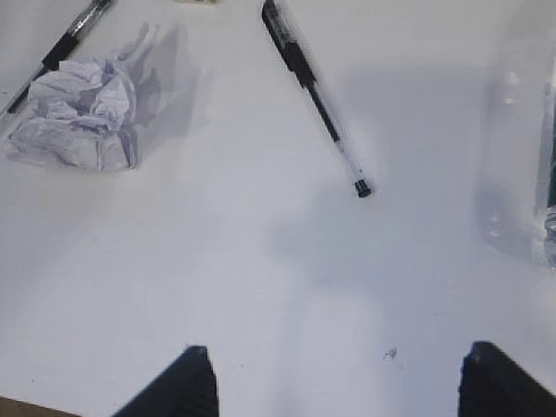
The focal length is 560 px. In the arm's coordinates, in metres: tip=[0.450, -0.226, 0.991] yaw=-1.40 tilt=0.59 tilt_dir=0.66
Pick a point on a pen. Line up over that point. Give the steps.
Pen: pixel (287, 47)
Going straight down, the gripper lands at: (436, 318)
Gap right in the image ~ -0.091 m
Gap up in the image ~ 0.174 m
Image right, in the arm's axes = (cos(yaw), sin(yaw)) = (cos(-1.40), sin(-1.40)) = (0.170, -0.985)
Image up, in the arm's axes = (-sin(yaw), cos(yaw)) = (0.985, 0.170)
Move = gap right * image right + gap up * image up = -0.091 * (0.170, -0.985) + 0.174 * (0.985, 0.170) = (0.156, 0.119) m
Target = tip + move = (0.450, -0.226) + (0.156, 0.119) = (0.606, -0.107) m
Distance to move = sqrt(0.156**2 + 0.119**2) = 0.196 m
Lined up before moving (within 0.02 m)? 0.196 >= 0.02, so no
